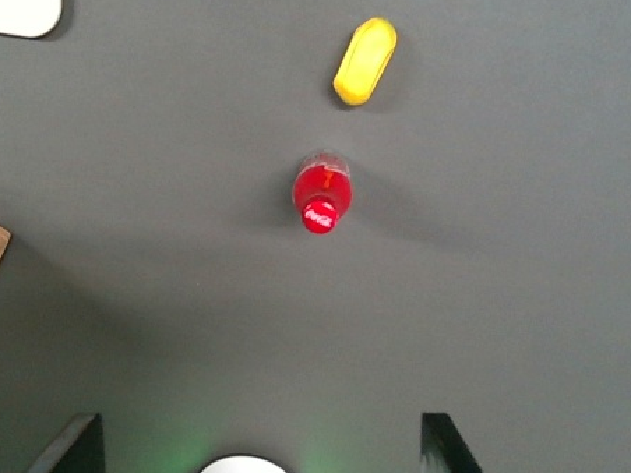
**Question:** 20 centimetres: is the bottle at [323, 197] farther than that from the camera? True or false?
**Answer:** true

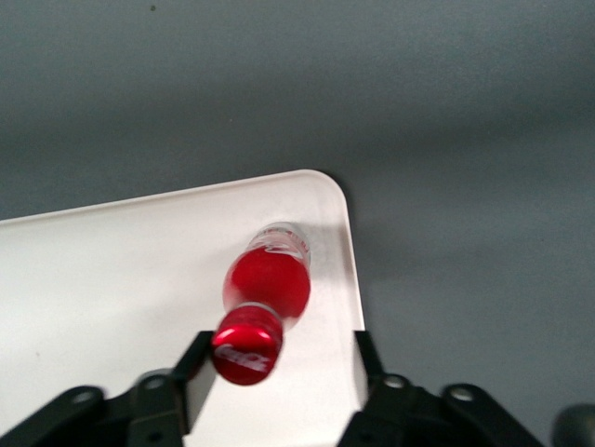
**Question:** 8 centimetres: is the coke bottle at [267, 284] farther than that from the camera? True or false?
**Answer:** true

